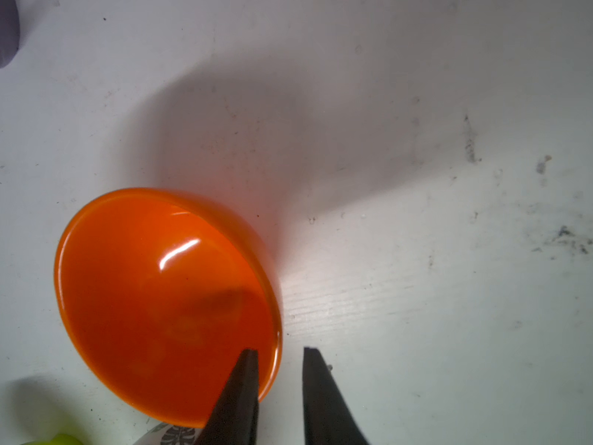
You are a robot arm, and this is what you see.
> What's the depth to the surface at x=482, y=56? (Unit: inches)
approx. 4.6 inches
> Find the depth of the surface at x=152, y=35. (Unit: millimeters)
approx. 130 millimeters
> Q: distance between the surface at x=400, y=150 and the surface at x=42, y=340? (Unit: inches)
approx. 12.5 inches
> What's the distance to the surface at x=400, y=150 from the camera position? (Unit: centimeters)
approx. 13.0 centimeters
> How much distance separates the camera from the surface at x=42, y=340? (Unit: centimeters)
approx. 20.7 centimeters
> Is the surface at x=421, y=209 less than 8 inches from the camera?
yes
